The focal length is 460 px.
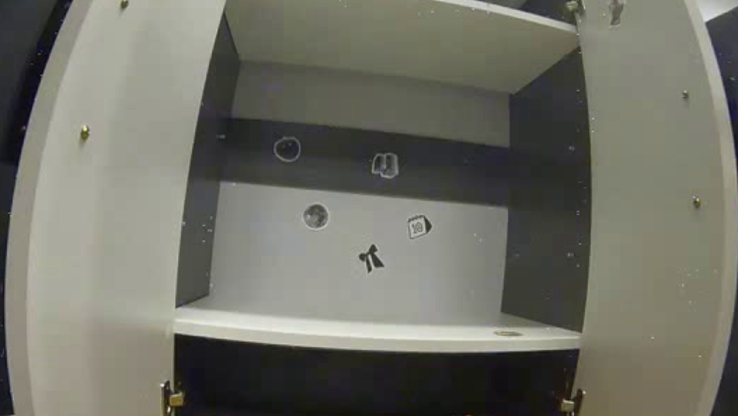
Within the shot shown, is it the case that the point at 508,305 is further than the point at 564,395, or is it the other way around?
the point at 508,305

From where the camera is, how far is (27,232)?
14.4cm

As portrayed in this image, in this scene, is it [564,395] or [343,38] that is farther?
[343,38]

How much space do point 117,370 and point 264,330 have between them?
0.621ft

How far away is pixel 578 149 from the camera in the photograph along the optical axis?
0.54 metres

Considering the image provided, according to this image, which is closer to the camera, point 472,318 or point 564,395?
point 564,395

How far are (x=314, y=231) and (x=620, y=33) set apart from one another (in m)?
0.54

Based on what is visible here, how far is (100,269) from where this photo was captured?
0.728ft

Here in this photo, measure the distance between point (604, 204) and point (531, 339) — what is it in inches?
7.53

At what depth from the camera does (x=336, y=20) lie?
55.9 centimetres

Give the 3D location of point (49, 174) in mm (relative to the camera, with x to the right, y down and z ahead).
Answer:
(-135, -18, 158)

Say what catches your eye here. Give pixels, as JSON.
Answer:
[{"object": "cabinet shelves", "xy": [372, 330]}]

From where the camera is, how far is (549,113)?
0.62 m

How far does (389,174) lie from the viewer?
2.400ft

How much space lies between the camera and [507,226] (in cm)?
75.4

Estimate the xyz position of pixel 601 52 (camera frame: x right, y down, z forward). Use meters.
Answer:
(0.284, -0.219, 0.475)

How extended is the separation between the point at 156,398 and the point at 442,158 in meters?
0.59

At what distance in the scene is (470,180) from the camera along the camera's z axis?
755 mm
